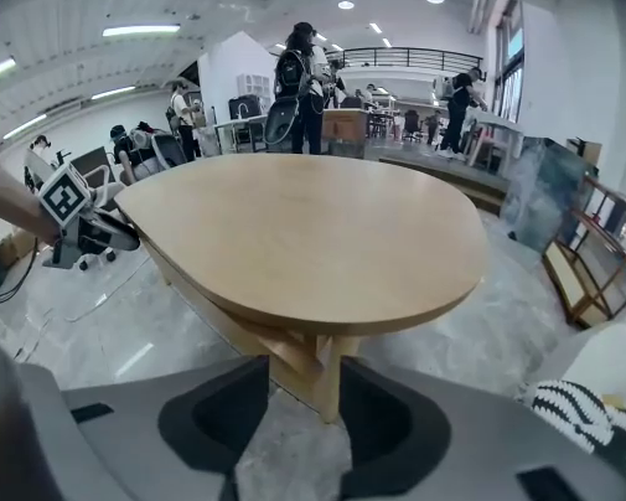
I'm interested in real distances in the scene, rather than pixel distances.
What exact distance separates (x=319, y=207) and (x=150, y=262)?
1.135m

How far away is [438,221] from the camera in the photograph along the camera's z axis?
0.627 feet

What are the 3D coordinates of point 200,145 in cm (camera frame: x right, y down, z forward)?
(-244.7, -237.1, 348.5)

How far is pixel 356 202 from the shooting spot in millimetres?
223

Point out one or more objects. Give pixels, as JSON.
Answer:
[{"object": "distant leg", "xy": [324, 376]}]

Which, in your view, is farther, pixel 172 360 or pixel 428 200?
pixel 172 360

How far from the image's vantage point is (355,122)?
206.4 centimetres

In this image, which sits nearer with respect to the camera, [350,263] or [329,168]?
[350,263]

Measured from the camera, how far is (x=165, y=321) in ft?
1.825

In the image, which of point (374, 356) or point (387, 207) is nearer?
point (387, 207)

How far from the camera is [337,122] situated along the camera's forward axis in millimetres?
2145

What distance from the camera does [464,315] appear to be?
58.0cm

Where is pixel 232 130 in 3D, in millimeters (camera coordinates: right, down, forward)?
(-1510, -2333, 3124)

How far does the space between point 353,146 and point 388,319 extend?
267.3cm

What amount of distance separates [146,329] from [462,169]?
302.0cm

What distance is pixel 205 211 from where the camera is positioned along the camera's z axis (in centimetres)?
21.6

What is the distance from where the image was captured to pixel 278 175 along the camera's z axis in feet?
1.130

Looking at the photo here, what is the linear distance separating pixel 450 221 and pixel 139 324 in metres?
0.965
